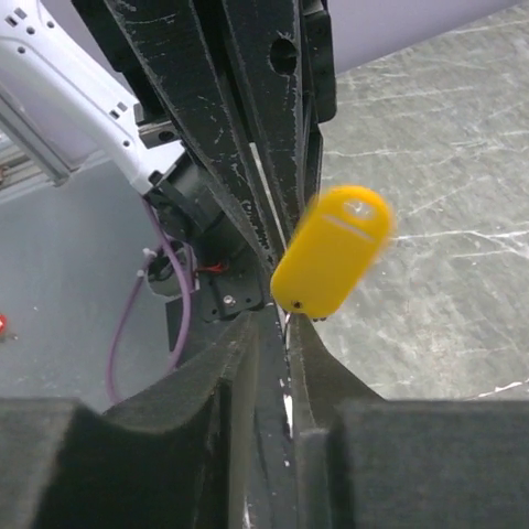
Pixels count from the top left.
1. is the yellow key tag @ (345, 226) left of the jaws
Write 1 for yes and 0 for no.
0
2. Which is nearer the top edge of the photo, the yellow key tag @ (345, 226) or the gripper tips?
the yellow key tag @ (345, 226)
